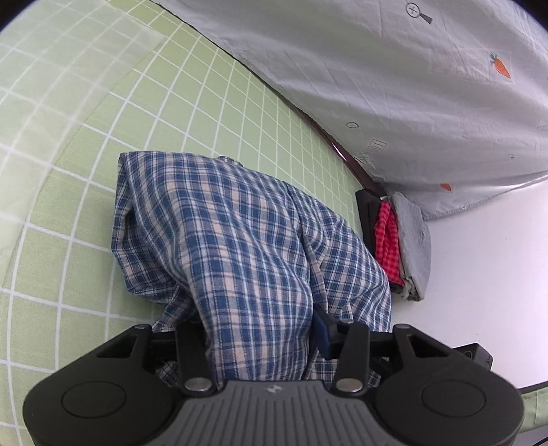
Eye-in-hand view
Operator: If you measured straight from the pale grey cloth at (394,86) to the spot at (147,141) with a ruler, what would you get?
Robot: Around 44.9 cm.
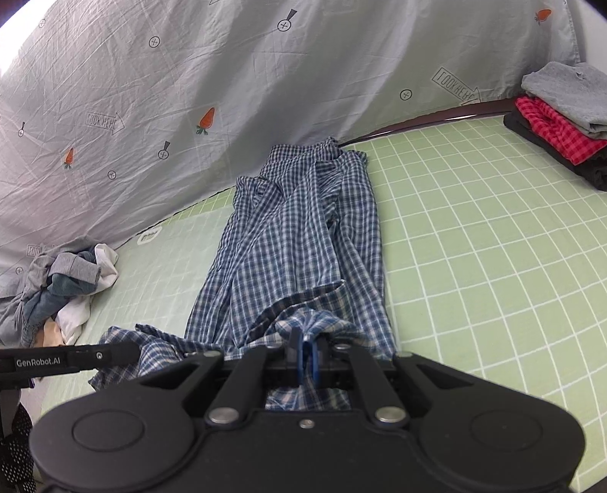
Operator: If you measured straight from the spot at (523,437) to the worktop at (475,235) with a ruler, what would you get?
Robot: Around 33.1 cm.
